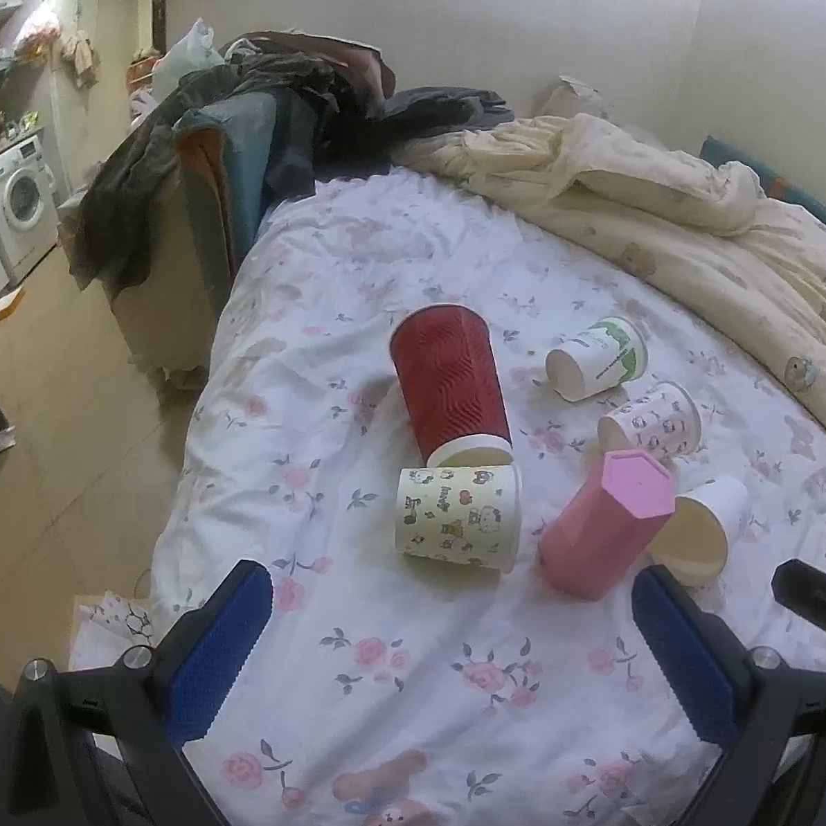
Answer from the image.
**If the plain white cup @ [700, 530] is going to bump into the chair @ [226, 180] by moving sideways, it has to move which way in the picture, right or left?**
left

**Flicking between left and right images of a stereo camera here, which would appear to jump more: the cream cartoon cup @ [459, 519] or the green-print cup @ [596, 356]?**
the cream cartoon cup

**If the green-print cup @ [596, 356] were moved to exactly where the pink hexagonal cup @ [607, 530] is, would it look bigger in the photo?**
yes

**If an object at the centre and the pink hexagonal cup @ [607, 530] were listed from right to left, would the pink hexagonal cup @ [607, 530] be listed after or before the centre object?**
before

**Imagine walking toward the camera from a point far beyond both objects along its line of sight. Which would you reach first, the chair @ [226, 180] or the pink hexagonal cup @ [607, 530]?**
the chair

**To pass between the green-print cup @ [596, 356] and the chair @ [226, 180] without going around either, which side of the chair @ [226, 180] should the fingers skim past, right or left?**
right

